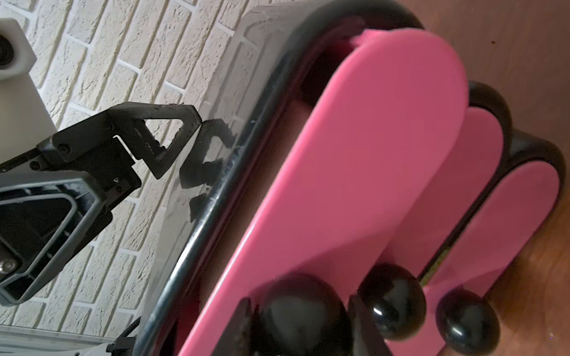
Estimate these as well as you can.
**Compute the depth of the top drawer near (371, 148) in camera coordinates. [metres] A rough figure will do. Digits only.**
0.08

**Compute the depth of the spot at (364, 118) in camera coordinates. [metres] A rough figure will do. Digits only.**
0.08

**Compute the depth of the top knob near (301, 335) in camera coordinates. [metres] A rough figure will do. Digits only.**
0.08

**Compute the depth of the spot at (246, 128) in camera coordinates. [metres] A rough figure will do. Digits only.**
0.10

**Compute the depth of the spot at (540, 102) in camera coordinates. [metres] A rough figure will do. Digits only.**
0.18

**Compute the depth of the spot at (35, 134) in camera coordinates. [metres] A rough figure will do. Digits only.**
0.20

**Compare the depth of the spot at (490, 128) and the spot at (300, 174). Which is farther?**
spot at (490, 128)

